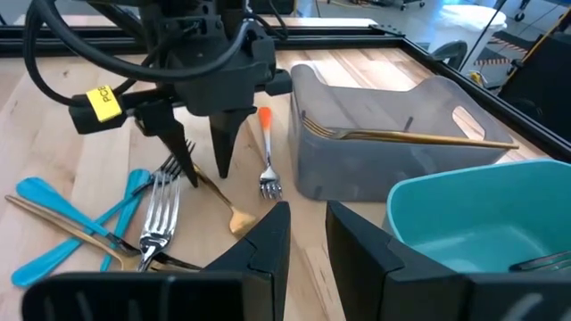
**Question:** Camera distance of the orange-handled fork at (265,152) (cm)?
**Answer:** 33.3cm

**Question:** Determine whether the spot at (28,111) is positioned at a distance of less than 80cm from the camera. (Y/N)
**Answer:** Y

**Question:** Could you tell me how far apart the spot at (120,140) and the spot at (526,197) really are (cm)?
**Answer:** 41.0cm

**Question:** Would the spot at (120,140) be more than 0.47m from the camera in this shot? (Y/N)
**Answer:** N

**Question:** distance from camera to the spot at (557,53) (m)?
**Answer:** 1.778m

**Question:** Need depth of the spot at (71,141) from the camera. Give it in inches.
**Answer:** 12.2in

